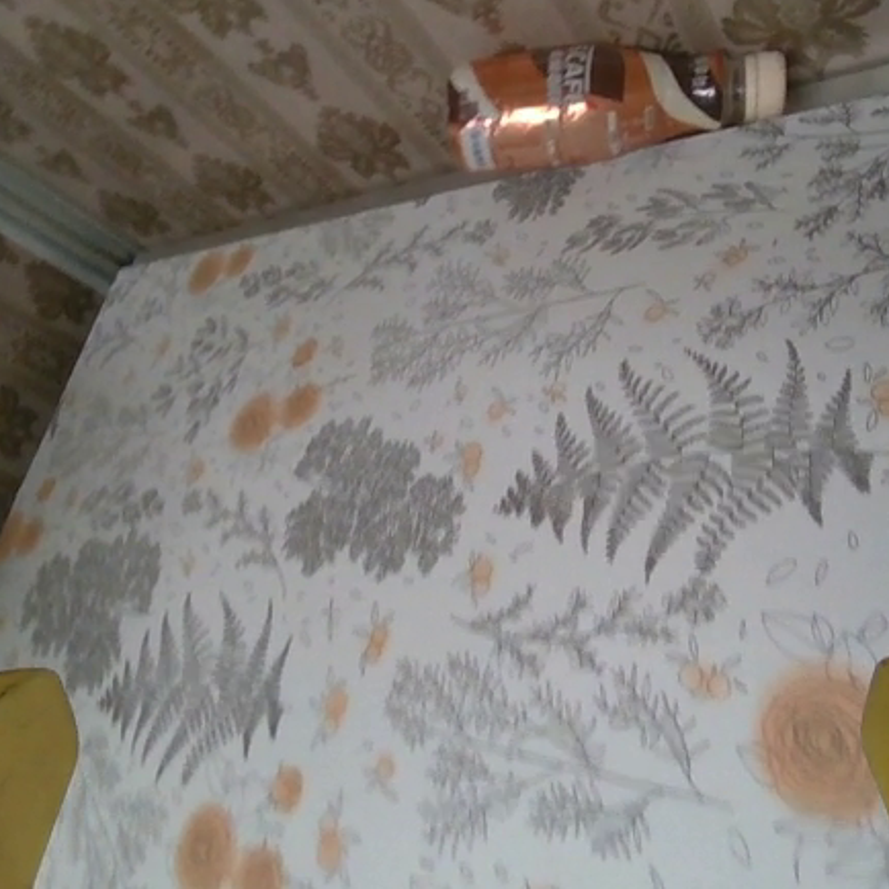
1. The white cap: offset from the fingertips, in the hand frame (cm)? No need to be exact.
15cm right, then 5cm up, then 33cm forward
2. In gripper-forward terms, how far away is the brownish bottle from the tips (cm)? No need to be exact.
34cm
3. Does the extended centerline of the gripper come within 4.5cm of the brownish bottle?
no
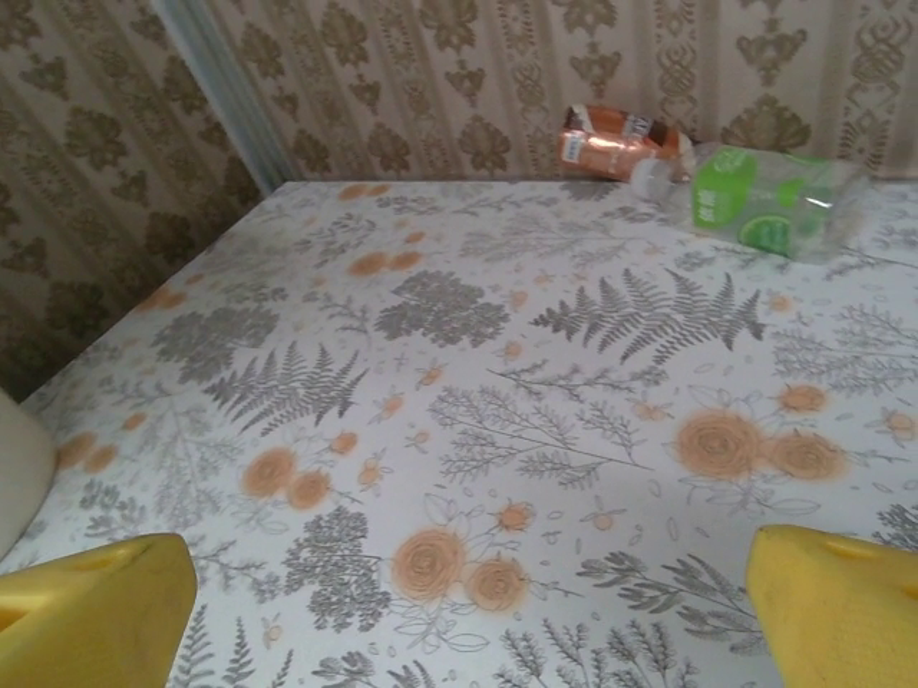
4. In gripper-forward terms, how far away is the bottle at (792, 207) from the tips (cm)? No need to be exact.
29cm
